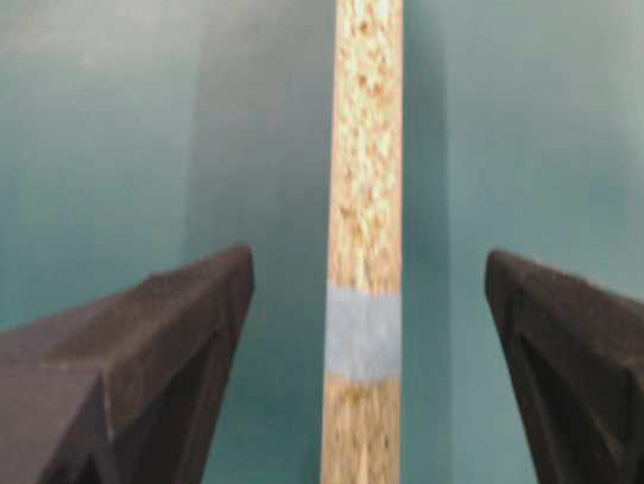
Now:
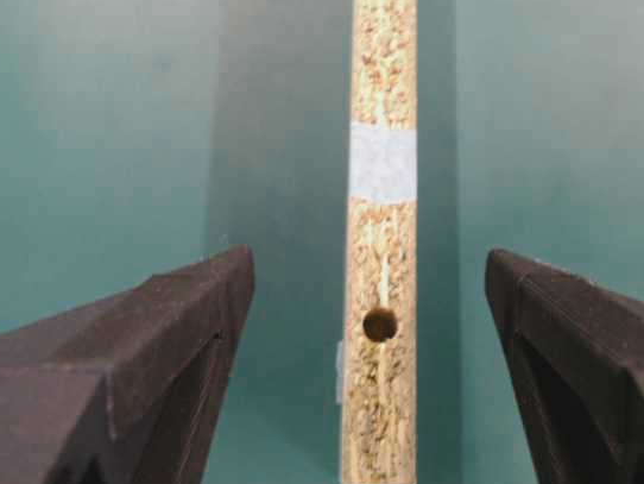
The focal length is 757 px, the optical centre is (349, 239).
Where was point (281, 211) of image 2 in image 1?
[255, 350]
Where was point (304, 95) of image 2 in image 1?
[282, 218]
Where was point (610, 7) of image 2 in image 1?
[614, 115]
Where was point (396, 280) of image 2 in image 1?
[378, 476]
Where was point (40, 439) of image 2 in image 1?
on the gripper
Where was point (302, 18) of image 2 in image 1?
[280, 131]
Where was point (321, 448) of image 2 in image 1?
out of view
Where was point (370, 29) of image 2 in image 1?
[349, 176]
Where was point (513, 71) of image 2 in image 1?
[510, 189]
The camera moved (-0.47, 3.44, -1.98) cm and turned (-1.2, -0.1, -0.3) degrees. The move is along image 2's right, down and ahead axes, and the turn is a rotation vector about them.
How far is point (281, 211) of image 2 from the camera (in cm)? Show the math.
Same point in image 1: (255, 350)
Lens distortion: small
Corrected for the turn = (255, 350) rotated by (1.2, 0.1, 0.3) degrees = (256, 333)
Disparity in y = 333 - 211 = 122 px
Pixels from centre = 333 - 239 = 94 px
Depth = (focal length × move down - pixels from centre × move ahead) / disparity = (757 × 3.44 - 94 × (-1.98)) / 122 = (2604.08 - (-186.12)) / 122 = 2790.2 / 122 = 22.9 cm
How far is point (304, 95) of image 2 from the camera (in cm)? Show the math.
Same point in image 1: (282, 218)
Lens distortion: small
Corrected for the turn = (282, 218) rotated by (1.2, 0.1, 0.3) degrees = (283, 202)
Disparity in y = 202 - 95 = 107 px
Pixels from centre = 202 - 239 = -37 px
Depth = (focal length × move down - pixels from centre × move ahead) / disparity = (757 × 3.44 - (-37) × (-1.98)) / 107 = (2604.08 - 73.26) / 107 = 2530.82 / 107 = 23.7 cm
